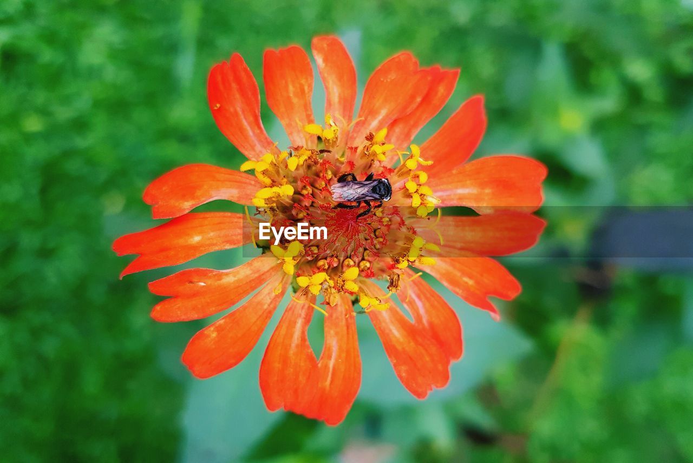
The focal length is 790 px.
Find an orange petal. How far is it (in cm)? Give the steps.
Location: (182, 240)
Edges: (118, 254), (246, 222)
Span in the image = √((246 − 118)² + (254 − 222)²) = 132 px
Actual span ≈ 1.4 cm
Distance from the camera = focal length × actual span ÷ span in the image = 790 × 1.4 ÷ 132 = 8.4 cm
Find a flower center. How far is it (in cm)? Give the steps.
Location: (347, 216)
Edges: (247, 160), (432, 264)
Span in the image = √((432 − 247)² + (264 − 160)²) = 212 px
Actual span ≈ 2.4 cm
Distance from the camera = focal length × actual span ÷ span in the image = 790 × 2.4 ÷ 212 = 8.9 cm
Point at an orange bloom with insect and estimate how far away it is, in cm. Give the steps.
Location: (355, 217)
Edges: (155, 306), (536, 161)
Span in the image = √((536 − 155)² + (306 − 161)²) = 408 px
Actual span ≈ 4.7 cm
Distance from the camera = focal length × actual span ÷ span in the image = 790 × 4.7 ÷ 408 = 9.1 cm
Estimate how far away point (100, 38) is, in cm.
12.8
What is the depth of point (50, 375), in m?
0.130
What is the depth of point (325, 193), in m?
0.089
